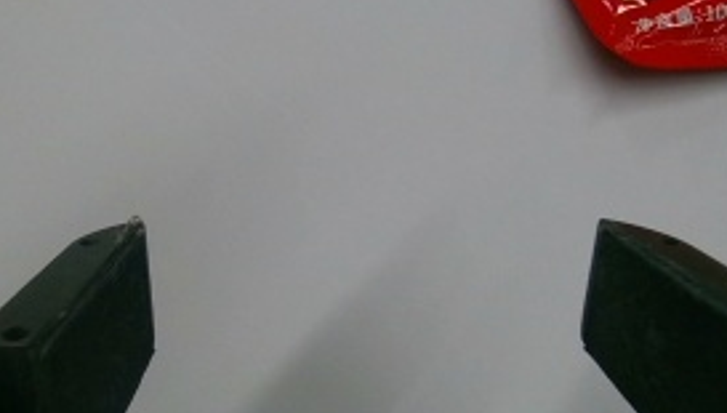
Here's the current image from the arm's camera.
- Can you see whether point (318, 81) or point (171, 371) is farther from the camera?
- Point (318, 81).
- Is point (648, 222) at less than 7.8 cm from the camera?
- No.
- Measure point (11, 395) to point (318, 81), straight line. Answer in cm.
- 15.8 cm.
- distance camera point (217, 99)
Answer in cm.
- 19.8 cm.
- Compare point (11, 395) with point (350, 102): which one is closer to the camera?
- Point (11, 395).
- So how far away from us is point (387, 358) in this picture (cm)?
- 15.1 cm.
